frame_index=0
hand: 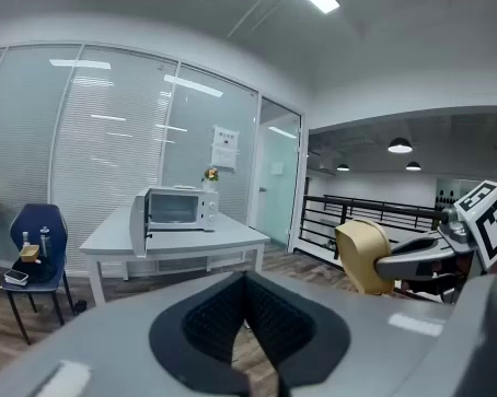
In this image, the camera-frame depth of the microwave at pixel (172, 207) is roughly 3.2 ft.
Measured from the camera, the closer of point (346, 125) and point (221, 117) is point (221, 117).
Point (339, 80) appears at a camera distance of 7.3 ft.
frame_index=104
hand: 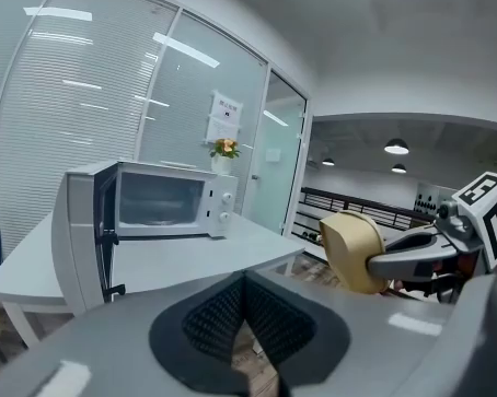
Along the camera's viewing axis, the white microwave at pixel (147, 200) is 1.7 ft out.
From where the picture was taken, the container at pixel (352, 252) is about 0.6 ft away.
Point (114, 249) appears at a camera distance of 1.3 ft.
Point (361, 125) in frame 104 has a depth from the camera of 9.4 ft.
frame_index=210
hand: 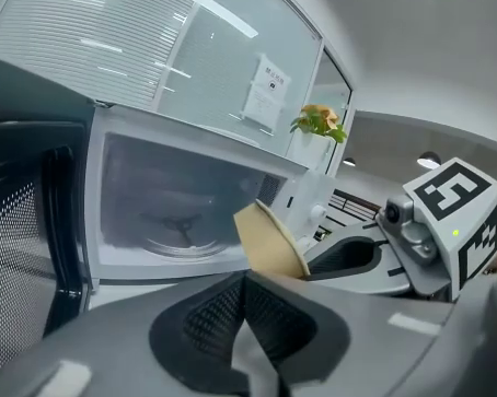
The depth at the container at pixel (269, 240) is 0.5 ft.
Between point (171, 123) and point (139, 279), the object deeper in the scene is point (139, 279).
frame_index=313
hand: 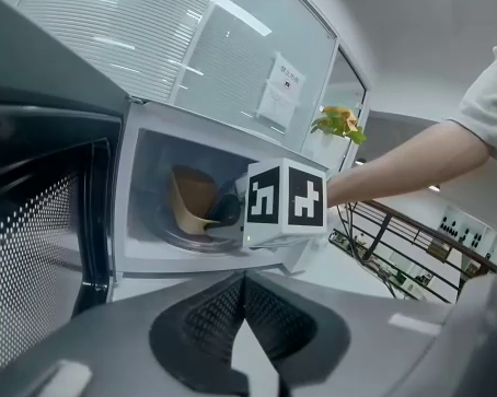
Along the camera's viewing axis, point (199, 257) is 0.9 ft out.
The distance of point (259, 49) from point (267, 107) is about 1.3 ft.
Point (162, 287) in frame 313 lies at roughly 0.7 ft from the camera.
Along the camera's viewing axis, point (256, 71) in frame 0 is 6.6 ft out.
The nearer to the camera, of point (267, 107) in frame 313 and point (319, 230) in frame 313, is point (319, 230) in frame 313.
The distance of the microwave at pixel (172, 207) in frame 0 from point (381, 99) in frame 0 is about 9.2 ft.
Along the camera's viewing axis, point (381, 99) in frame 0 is 5.6 ft out.
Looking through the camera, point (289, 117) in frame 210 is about 4.2 ft away.
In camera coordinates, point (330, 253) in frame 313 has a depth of 1.8 ft.
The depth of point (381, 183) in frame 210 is 10.4 ft.
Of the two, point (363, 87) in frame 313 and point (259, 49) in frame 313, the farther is point (363, 87) in frame 313.
